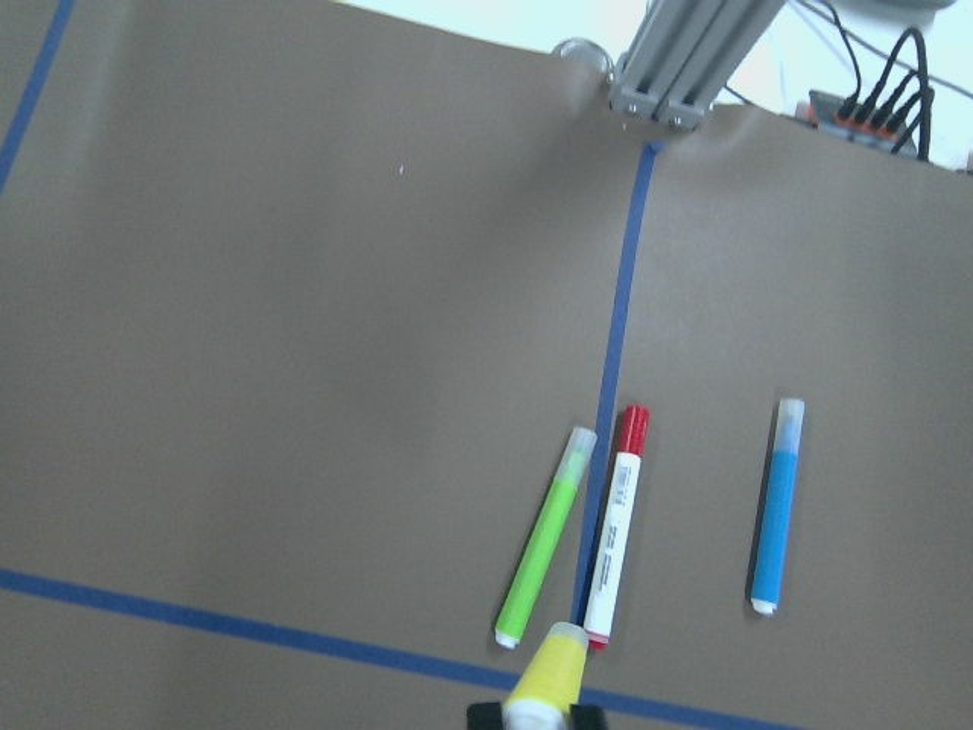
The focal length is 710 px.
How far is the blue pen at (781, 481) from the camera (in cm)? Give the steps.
Real span ≈ 13.6 cm
Endpoints: (763, 613), (793, 399)
Span in pixels = √((793 - 763)² + (613 - 399)²) = 216 px
Distance from the camera = focal length × real span / span in pixels = 710 × 13.6 / 216 = 44.7 cm
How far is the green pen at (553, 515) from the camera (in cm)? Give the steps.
Real span ≈ 13.7 cm
Endpoints: (503, 645), (587, 429)
Span in pixels = √((587 - 503)² + (645 - 429)²) = 232 px
Distance from the camera = focal length × real span / span in pixels = 710 × 13.7 / 232 = 41.9 cm
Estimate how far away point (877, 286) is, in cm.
49.9
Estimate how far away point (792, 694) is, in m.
0.427
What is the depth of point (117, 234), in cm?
43.6
